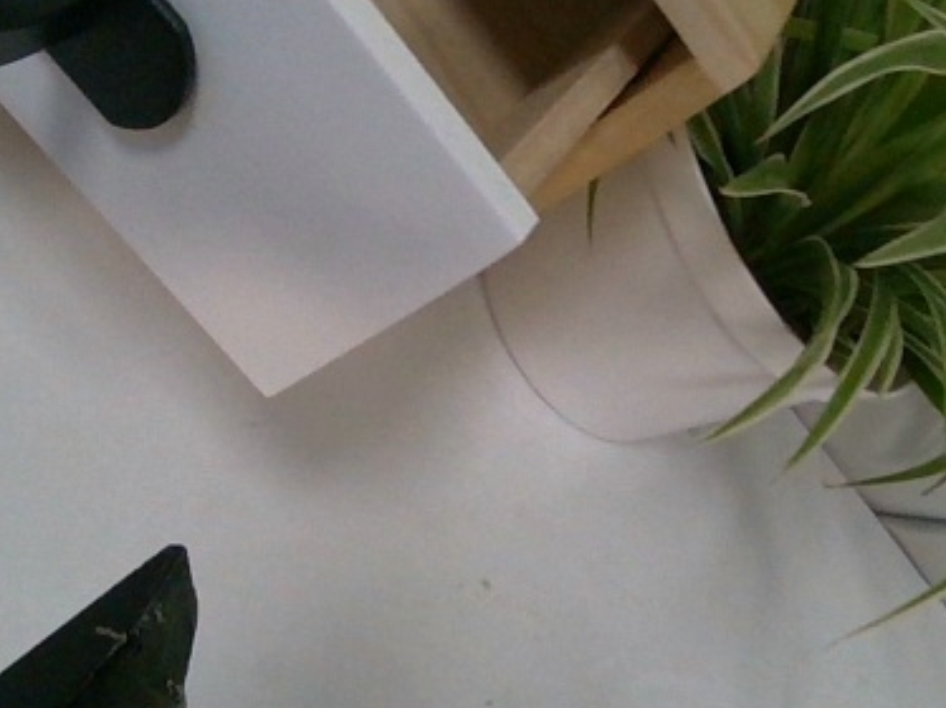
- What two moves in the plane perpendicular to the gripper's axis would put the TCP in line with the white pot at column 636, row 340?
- right: 0.043 meters and down: 0.130 meters
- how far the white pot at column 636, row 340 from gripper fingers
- about 0.309 meters
